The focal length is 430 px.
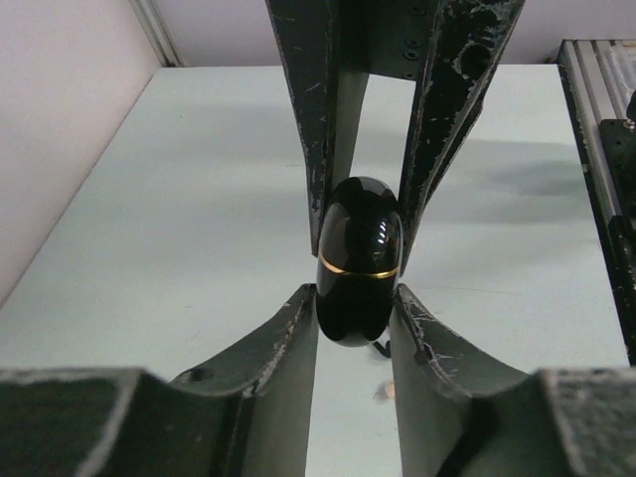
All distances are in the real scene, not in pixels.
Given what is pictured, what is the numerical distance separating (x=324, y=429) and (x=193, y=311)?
0.204 metres

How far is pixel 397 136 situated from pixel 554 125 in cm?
22.5

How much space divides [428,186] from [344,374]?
0.328m

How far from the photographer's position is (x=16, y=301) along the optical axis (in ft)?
1.817

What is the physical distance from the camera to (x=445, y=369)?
7.5cm

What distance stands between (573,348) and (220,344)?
36.7 centimetres

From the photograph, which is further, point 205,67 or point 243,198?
point 205,67

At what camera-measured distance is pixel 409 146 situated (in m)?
0.131

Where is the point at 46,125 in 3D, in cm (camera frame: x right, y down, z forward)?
(-36.7, -15.3, 61.3)

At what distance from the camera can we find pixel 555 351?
15.98 inches

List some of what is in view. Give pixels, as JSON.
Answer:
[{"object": "gold band", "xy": [360, 274]}]

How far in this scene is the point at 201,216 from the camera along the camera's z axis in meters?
0.588

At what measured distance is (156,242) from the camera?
0.574 meters

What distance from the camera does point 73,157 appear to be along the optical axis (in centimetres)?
65.7

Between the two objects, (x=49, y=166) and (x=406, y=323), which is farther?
(x=49, y=166)

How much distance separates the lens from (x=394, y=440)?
1.265ft

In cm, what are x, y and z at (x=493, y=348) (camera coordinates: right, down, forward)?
(17.8, 11.1, 41.8)

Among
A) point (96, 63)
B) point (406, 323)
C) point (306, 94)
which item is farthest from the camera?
point (96, 63)
